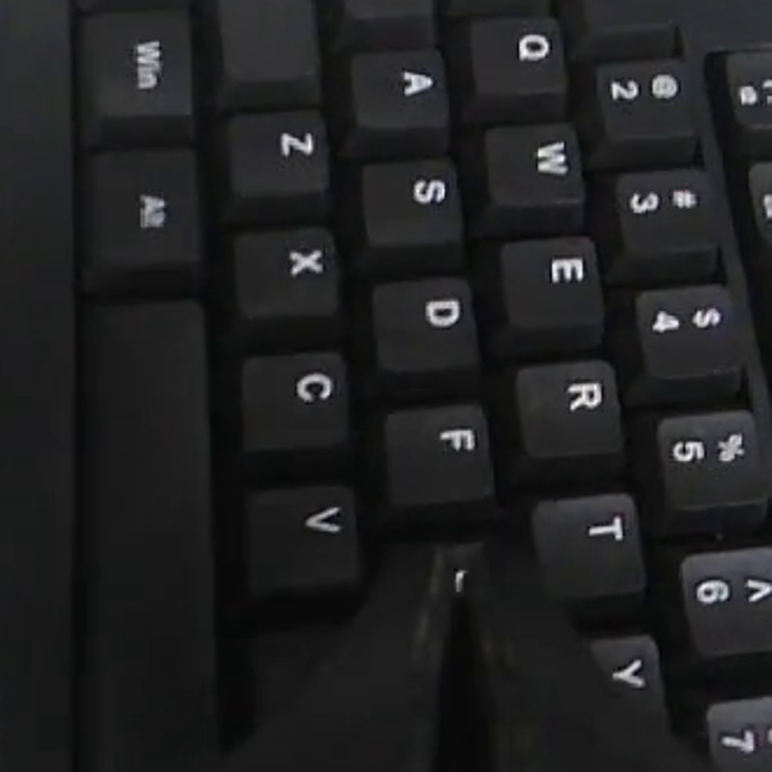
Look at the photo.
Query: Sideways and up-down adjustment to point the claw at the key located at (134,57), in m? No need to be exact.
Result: Left: 0.05 m, up: 0.06 m.
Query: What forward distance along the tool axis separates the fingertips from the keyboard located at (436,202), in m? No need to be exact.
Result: 0.07 m.
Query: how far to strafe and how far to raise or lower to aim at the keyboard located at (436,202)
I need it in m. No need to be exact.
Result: Left: 0.00 m, up: 0.04 m.
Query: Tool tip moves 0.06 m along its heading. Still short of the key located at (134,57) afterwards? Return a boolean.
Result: True
